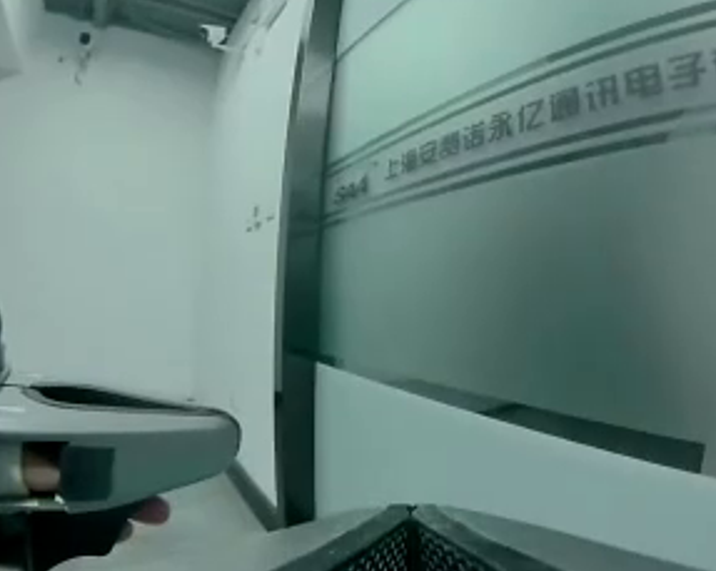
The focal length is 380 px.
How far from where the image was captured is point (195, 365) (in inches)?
110.94

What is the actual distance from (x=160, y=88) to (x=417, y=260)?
3034 millimetres

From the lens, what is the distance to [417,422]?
2.553ft

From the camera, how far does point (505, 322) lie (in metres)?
0.608

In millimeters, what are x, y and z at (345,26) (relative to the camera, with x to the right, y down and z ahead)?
(-62, -900, 1191)

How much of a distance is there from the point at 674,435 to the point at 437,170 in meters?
0.646

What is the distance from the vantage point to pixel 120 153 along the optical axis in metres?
2.642

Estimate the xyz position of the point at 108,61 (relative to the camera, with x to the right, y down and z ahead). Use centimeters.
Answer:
(-198.6, -178.3, 253.8)

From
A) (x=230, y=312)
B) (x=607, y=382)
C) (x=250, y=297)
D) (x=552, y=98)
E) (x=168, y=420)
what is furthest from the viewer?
(x=230, y=312)

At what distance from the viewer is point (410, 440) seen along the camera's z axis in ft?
2.610

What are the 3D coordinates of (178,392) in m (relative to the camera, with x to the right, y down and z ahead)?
(-1.500, 0.855, 2.921)

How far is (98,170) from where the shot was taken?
2560 millimetres

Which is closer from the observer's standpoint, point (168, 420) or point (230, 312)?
point (168, 420)

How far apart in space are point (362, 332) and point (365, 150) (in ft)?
1.626

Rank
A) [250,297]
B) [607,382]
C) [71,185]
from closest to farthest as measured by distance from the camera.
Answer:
[607,382] < [250,297] < [71,185]

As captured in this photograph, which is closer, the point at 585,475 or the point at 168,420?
the point at 168,420

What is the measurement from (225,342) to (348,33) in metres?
1.540

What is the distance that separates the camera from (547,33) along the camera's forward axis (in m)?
0.552

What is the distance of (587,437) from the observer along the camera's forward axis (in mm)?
461

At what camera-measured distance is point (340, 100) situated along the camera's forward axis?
1.165m

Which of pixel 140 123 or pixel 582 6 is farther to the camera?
pixel 140 123

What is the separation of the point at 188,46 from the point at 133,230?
161.0 centimetres

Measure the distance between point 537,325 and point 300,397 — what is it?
84.2 centimetres
